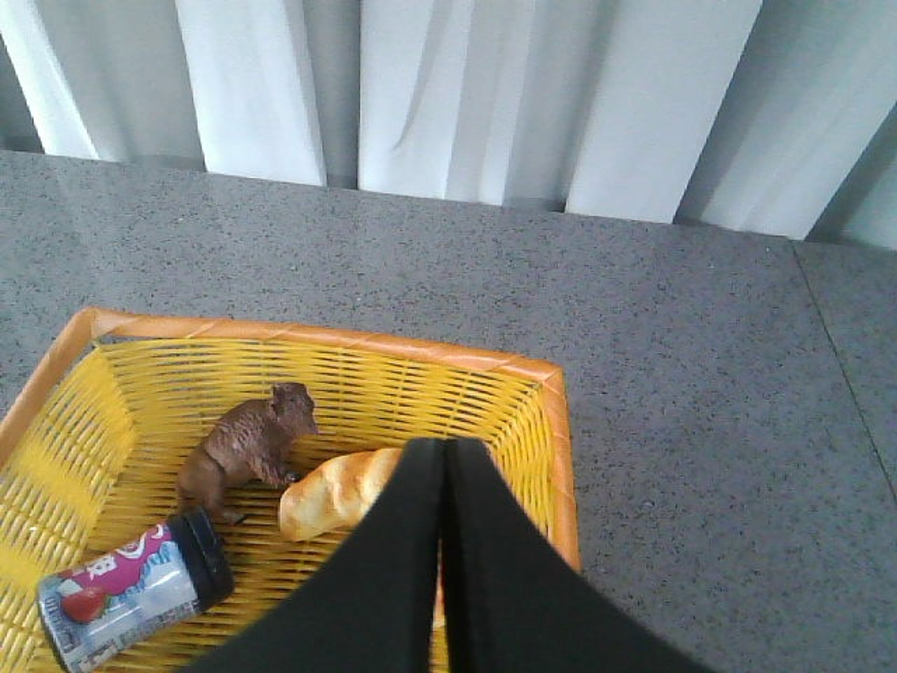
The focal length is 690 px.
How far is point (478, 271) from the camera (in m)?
0.551
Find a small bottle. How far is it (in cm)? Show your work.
Location: (101, 606)
Edge pixels: (114, 550), (154, 632)
Size in the image = √((154 − 114)² + (632 − 550)²) = 91 px
Actual size ≈ 4.3 cm
Distance from the camera = focal length × actual size ÷ size in the image = 690 × 4.3 ÷ 91 = 32.6 cm
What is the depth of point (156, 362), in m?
0.406
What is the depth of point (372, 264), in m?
0.545
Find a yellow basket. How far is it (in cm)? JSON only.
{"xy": [98, 433], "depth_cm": 39.2}
